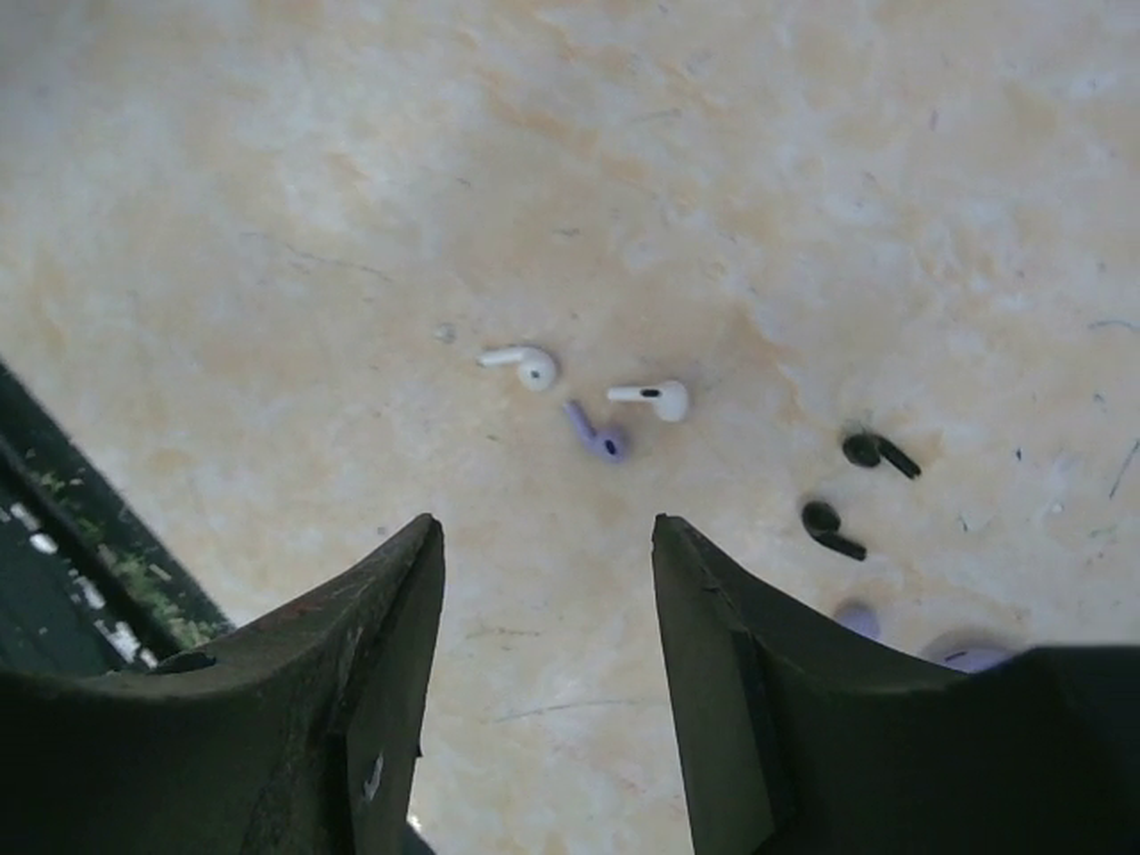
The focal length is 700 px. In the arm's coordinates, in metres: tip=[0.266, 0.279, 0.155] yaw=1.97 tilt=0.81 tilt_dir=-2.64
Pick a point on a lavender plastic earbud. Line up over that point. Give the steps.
Lavender plastic earbud: pixel (608, 444)
Spot straight below the gripper: (591, 460)
Error right in the image ≈ 0.007 m
Error up in the image ≈ 0.008 m
Image right, in the arm's axes = (cos(yaw), sin(yaw)) = (cos(1.97), sin(1.97)) = (-0.389, 0.921)
Image up, in the arm's axes = (-sin(yaw), cos(yaw)) = (-0.921, -0.389)
Move = error right * image right + error up * image up = 0.007 * (-0.389, 0.921) + 0.008 * (-0.921, -0.389) = (-0.010, 0.003) m
Goal = tip + move = (0.266, 0.279) + (-0.010, 0.003) = (0.256, 0.282) m
Length of the move = sqrt((-0.010)^2 + 0.003^2) = 0.010 m
Lined up before the move (within 0.02 m)? 0.010 < 0.02, so yes
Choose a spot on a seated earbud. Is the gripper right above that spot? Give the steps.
Seated earbud: pixel (822, 521)
Spot straight below the gripper: (591, 460)
Error right in the image ≈ 0.092 m
Error up in the image ≈ -0.021 m
Image right, in the arm's axes = (cos(yaw), sin(yaw)) = (cos(1.97), sin(1.97)) = (-0.389, 0.921)
Image up, in the arm's axes = (-sin(yaw), cos(yaw)) = (-0.921, -0.389)
Move = error right * image right + error up * image up = 0.092 * (-0.389, 0.921) + (-0.021) * (-0.921, -0.389) = (-0.016, 0.093) m
Goal = tip + move = (0.266, 0.279) + (-0.016, 0.093) = (0.250, 0.372) m
Length of the move = sqrt((-0.016)^2 + 0.093^2) = 0.094 m
Lined up (within 0.02 m)? 0.094 >= 0.02, so no
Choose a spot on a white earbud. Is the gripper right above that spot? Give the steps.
White earbud: pixel (537, 364)
Spot straight below the gripper: (591, 460)
Error right in the image ≈ -0.021 m
Error up in the image ≈ 0.039 m
Image right, in the arm's axes = (cos(yaw), sin(yaw)) = (cos(1.97), sin(1.97)) = (-0.389, 0.921)
Image up, in the arm's axes = (-sin(yaw), cos(yaw)) = (-0.921, -0.389)
Move = error right * image right + error up * image up = -0.021 * (-0.389, 0.921) + 0.039 * (-0.921, -0.389) = (-0.028, -0.035) m
Goal = tip + move = (0.266, 0.279) + (-0.028, -0.035) = (0.238, 0.244) m
Length of the move = sqrt((-0.028)^2 + (-0.035)^2) = 0.045 m
Lined up (within 0.02 m)? 0.045 >= 0.02, so no
